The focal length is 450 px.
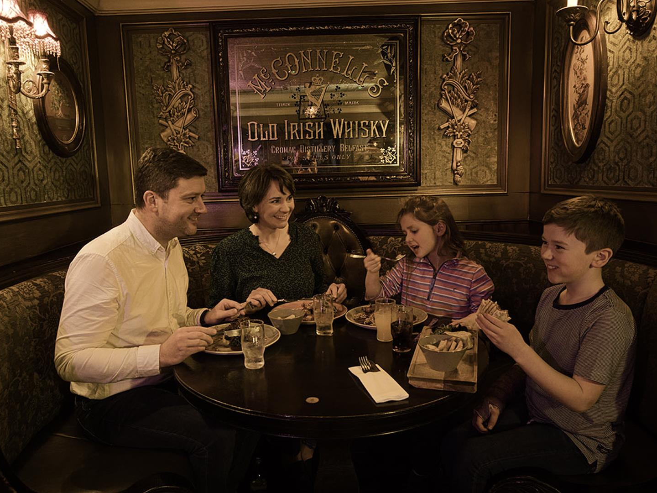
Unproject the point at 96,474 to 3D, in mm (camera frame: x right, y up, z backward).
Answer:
(-794, -778, -1518)

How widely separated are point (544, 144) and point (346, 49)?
5.45ft

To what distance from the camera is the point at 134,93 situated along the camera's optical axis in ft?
11.7

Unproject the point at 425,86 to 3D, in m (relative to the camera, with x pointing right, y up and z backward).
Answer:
(0.76, 1.26, -3.59)

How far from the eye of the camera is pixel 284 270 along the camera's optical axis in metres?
2.50

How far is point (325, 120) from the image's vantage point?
3.60 meters

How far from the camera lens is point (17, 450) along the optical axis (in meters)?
1.62

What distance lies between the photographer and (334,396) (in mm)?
1330

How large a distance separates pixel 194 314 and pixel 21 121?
4.88 ft

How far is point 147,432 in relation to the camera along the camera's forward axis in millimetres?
1611

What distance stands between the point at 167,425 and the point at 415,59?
10.1 feet

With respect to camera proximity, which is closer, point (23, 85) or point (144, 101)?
point (23, 85)

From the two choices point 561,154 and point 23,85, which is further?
point 561,154

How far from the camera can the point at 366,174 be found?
3642 mm

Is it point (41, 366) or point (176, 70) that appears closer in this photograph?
point (41, 366)

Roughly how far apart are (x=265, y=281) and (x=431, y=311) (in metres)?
0.89

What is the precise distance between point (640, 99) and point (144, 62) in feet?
10.9

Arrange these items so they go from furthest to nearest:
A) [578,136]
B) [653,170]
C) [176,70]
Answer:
[176,70], [578,136], [653,170]

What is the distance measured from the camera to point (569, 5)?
7.83ft

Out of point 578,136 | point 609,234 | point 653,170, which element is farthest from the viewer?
point 578,136

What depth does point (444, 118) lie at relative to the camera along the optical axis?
11.9 feet

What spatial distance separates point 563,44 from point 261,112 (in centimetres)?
219

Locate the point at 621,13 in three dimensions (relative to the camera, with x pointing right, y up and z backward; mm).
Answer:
(1464, 1167, -2336)
